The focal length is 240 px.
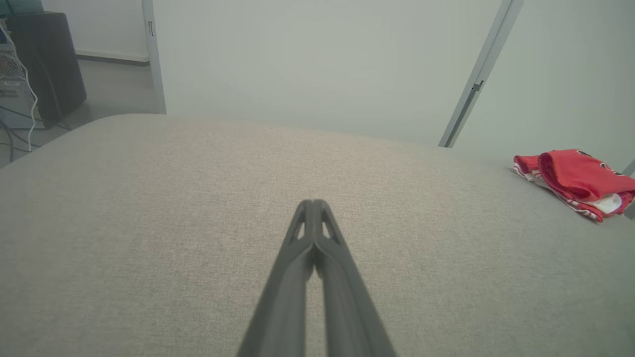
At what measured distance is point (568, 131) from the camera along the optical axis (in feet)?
2.966

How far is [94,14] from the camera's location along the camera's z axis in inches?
74.55

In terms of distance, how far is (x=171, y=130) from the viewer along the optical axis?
397 mm

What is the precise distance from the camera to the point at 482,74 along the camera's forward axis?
0.774 metres

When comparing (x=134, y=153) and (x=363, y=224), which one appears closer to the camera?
(x=363, y=224)

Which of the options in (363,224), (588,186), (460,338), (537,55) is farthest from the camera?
(537,55)

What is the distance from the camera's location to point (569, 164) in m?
0.437

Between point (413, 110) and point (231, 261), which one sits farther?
point (413, 110)

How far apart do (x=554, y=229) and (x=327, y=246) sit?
16.77 inches

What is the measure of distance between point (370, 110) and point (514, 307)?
69.4 centimetres

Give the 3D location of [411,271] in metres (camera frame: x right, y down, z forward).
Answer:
(0.093, 0.081, 0.239)

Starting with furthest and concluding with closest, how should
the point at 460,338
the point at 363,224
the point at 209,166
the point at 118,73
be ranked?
the point at 118,73 → the point at 209,166 → the point at 363,224 → the point at 460,338

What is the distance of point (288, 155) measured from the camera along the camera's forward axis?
14.83 inches

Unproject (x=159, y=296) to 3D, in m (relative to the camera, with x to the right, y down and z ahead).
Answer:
(-0.120, 0.081, 0.182)

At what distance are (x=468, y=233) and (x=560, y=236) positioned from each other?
15.9 centimetres

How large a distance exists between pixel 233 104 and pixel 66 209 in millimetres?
611

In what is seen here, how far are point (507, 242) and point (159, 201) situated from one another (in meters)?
0.404

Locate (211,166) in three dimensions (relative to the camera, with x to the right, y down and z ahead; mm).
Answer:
(-137, -30, 316)

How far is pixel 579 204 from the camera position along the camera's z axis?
396mm

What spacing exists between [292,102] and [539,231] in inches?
26.90

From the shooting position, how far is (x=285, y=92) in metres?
0.758

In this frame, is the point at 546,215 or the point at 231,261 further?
the point at 546,215

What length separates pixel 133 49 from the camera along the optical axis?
2079mm
